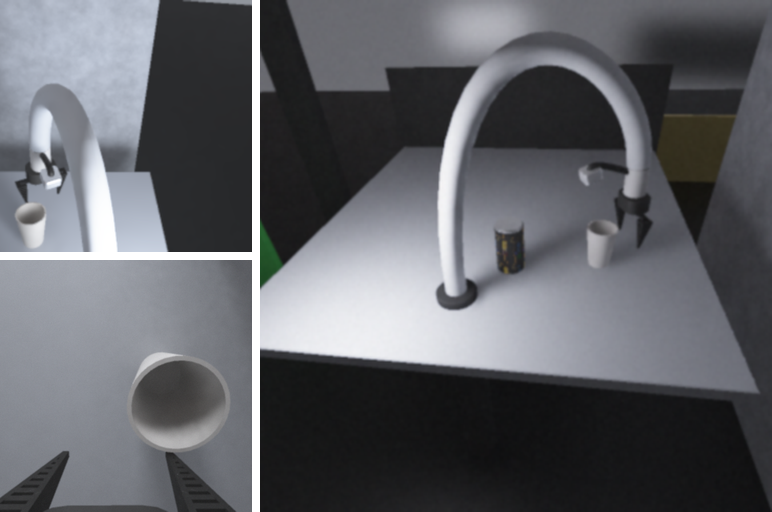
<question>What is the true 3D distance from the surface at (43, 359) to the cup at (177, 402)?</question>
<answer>14.7 centimeters</answer>
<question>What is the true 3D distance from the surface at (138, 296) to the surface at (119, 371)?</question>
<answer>7.8 centimeters</answer>
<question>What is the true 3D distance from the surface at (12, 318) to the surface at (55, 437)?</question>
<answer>13.8 centimeters</answer>
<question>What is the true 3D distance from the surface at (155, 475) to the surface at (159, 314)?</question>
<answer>19.2 centimeters</answer>
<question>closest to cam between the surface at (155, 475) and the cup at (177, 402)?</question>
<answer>the cup at (177, 402)</answer>
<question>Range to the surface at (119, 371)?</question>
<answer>23.9 centimeters</answer>
